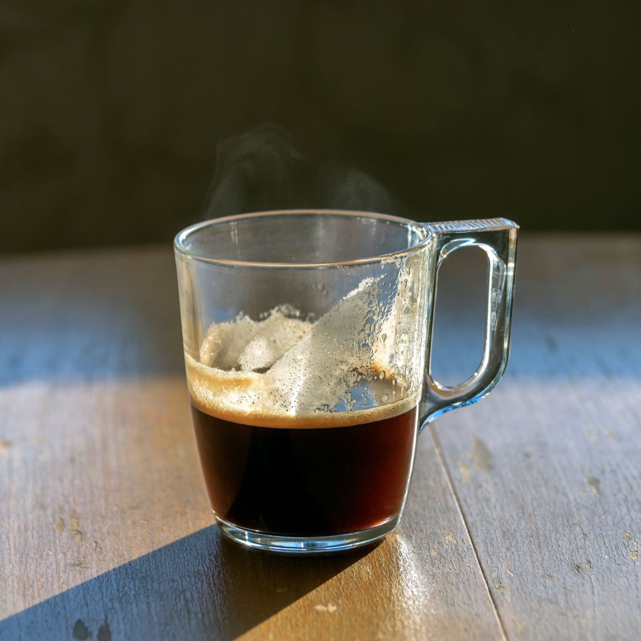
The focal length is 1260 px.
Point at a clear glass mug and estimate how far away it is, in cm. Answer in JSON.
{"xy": [323, 364], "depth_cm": 35.5}
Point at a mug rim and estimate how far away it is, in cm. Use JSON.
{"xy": [304, 212], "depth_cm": 39.5}
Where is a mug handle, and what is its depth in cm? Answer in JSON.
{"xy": [495, 316], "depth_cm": 39.0}
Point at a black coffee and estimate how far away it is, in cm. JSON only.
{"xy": [307, 474], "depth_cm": 35.4}
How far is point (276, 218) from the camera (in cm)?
39.4
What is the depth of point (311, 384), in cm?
35.4
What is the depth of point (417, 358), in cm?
36.9
